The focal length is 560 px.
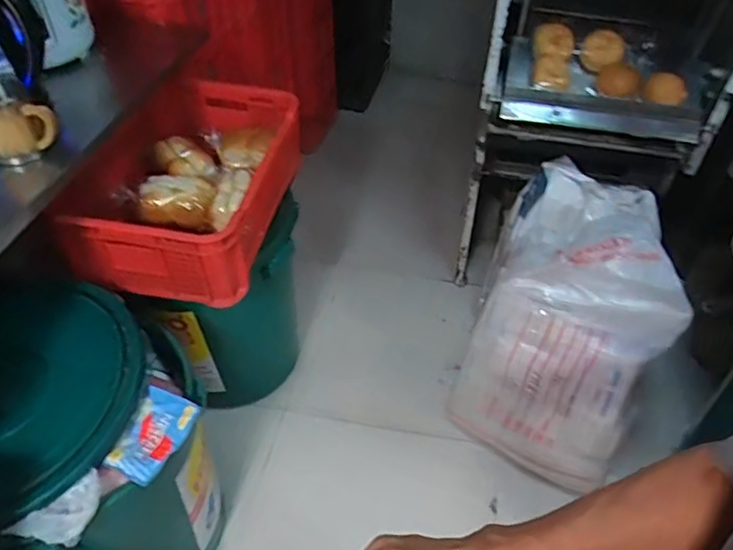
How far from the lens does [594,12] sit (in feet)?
4.309

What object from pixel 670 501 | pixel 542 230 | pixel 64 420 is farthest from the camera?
pixel 542 230

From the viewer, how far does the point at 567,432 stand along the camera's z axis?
123.7cm

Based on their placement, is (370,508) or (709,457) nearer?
(709,457)

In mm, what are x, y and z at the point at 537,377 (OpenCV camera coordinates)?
(389, 231, 1237)

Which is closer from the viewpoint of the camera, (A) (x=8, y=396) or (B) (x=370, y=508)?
(A) (x=8, y=396)

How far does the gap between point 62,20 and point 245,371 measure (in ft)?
2.732

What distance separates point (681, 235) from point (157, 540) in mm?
1341

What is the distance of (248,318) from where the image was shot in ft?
4.324

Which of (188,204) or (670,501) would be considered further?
(188,204)

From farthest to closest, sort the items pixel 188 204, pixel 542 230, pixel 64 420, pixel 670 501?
pixel 542 230, pixel 188 204, pixel 64 420, pixel 670 501

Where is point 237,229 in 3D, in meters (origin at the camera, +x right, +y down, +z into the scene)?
(-0.225, -0.080, 1.014)

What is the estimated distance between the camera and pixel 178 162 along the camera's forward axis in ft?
4.105

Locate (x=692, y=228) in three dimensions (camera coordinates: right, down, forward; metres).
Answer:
(0.803, -0.116, 1.315)

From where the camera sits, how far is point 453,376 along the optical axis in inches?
61.42

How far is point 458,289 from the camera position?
71.25 inches

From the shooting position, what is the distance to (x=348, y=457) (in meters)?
1.441

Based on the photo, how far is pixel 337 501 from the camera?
1392 mm

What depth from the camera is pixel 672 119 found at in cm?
117.8

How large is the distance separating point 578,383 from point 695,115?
25.48 inches

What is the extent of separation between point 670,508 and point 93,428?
81.6 cm

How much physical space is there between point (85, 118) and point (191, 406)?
61.6 centimetres

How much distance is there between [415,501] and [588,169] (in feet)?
3.289
